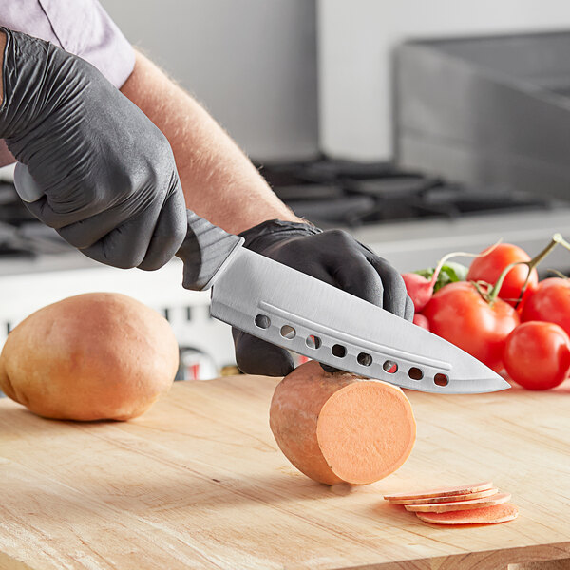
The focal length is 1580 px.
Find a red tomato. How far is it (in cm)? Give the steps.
Location: (471, 321)
Endpoints: (433, 295), (503, 343)
Size in pixels = √((503 - 433)² + (343 - 295)²) = 85 px
Actual size ≈ 6.2 cm
Distance from the camera = focal length × actual size / size in pixels = 1580 × 6.2 / 85 = 115.2 cm
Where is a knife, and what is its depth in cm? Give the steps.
Location: (314, 313)
Endpoints: (14, 180), (504, 389)
Size in pixels = √((504 - 14)² + (389 - 180)²) = 533 px
Actual size ≈ 31.0 cm
Distance from the camera = focal length × actual size / size in pixels = 1580 × 31.0 / 533 = 91.9 cm
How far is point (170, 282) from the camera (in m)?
1.528
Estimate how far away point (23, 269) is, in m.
1.494
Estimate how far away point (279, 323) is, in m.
0.918
